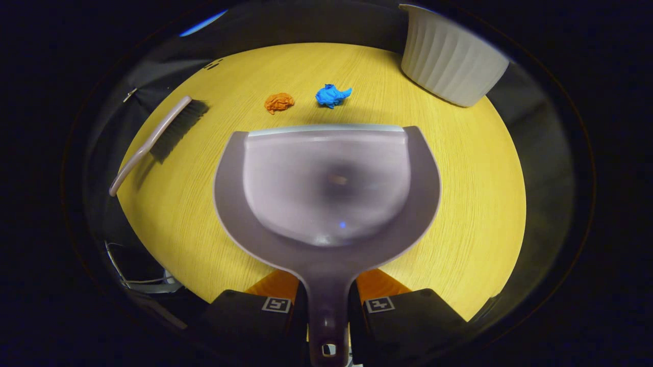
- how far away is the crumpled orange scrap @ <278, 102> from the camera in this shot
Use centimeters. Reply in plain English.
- The camera sees the crumpled orange scrap @ <278, 102> at a depth of 18.0cm.
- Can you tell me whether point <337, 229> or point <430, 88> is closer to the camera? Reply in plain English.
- Measured from the camera, the closer of point <337, 229> and point <430, 88> is point <337, 229>.
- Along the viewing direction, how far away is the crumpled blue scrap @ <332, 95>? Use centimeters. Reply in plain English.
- In this image, the depth of the crumpled blue scrap @ <332, 95> is roughly 17.3cm.
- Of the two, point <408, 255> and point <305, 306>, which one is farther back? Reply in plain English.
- Given point <408, 255> and point <305, 306>, the farther one from the lens is point <408, 255>.
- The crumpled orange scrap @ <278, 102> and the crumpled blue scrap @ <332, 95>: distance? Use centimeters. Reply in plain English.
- The direct distance between the crumpled orange scrap @ <278, 102> and the crumpled blue scrap @ <332, 95> works out to 7.0cm.
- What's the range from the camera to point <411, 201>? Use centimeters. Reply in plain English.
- The range from the camera to point <411, 201> is 14.2cm.
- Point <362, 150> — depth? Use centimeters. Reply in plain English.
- The camera is separated from point <362, 150> by 16.2cm.
